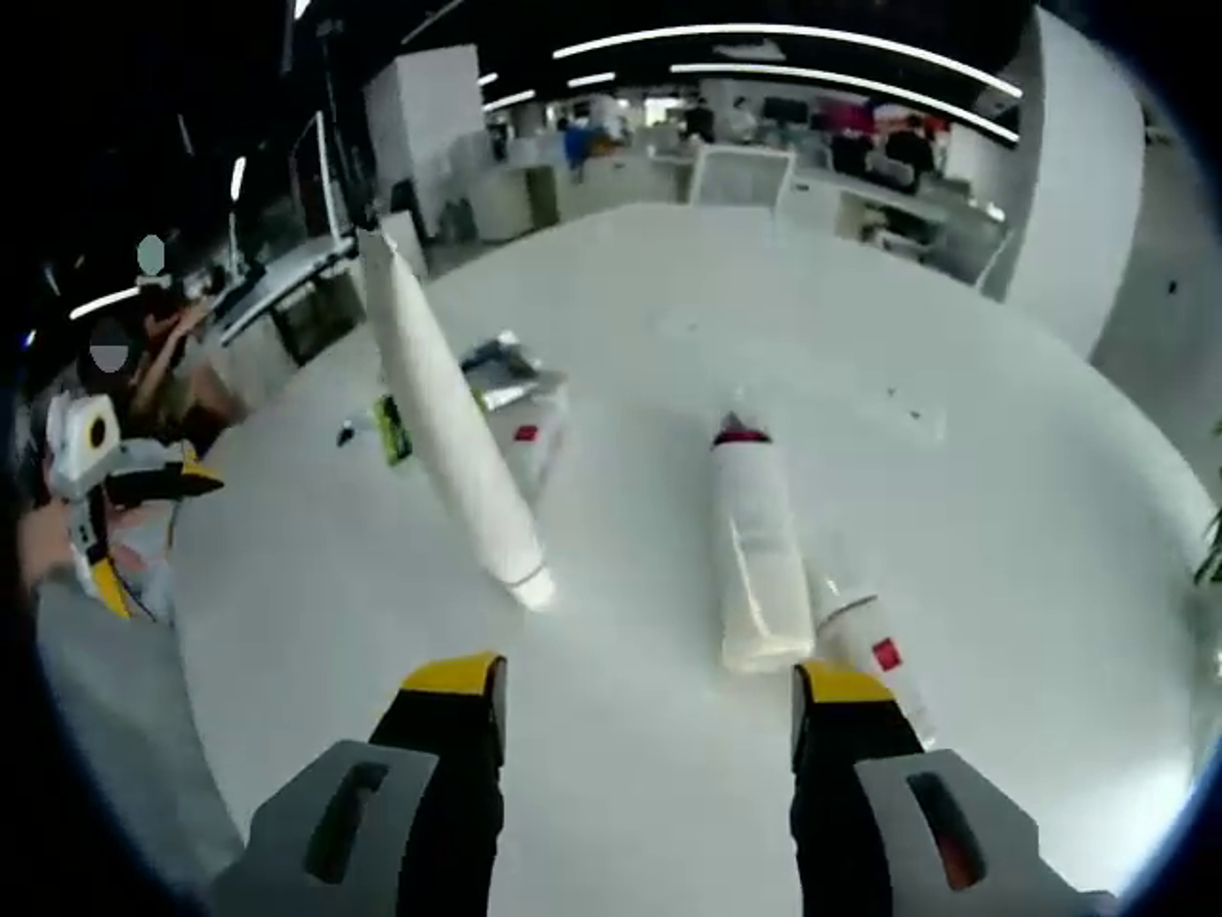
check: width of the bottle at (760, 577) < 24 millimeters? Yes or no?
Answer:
No.
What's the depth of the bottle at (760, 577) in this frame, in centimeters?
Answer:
The depth is 16.8 centimeters.
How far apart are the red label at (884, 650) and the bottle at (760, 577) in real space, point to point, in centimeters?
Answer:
7.1 centimeters
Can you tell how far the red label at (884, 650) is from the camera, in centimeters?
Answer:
14.7 centimeters or so.
